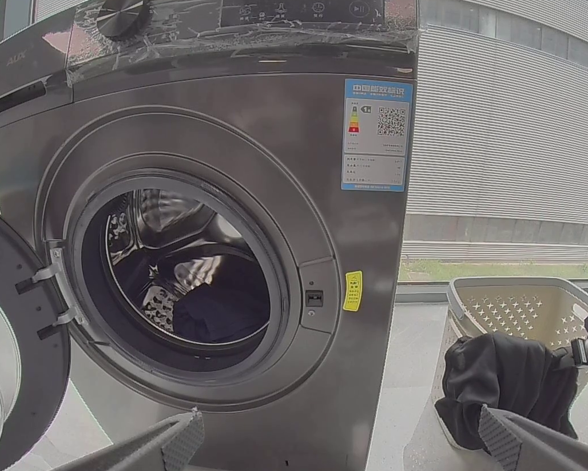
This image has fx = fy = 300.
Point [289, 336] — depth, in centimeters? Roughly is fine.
39 centimeters.

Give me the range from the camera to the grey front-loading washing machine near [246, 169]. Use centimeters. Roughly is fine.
32 centimeters.

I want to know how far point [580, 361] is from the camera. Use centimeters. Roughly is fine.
35 centimeters.

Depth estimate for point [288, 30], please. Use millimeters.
252 millimeters.

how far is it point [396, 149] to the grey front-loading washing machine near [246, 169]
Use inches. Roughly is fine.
6 inches.

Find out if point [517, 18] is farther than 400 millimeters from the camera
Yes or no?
Yes.

